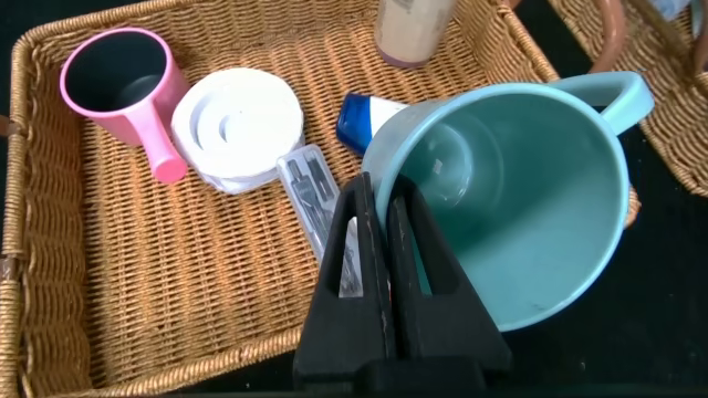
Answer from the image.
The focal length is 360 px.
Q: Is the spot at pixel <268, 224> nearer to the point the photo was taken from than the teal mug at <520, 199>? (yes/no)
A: no
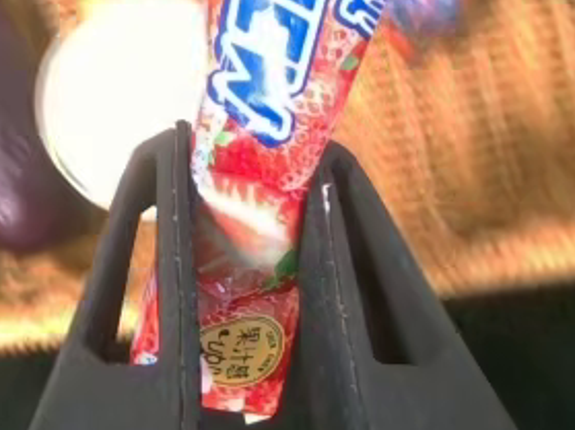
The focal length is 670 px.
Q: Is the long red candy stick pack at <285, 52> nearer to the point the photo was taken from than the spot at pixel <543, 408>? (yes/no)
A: yes
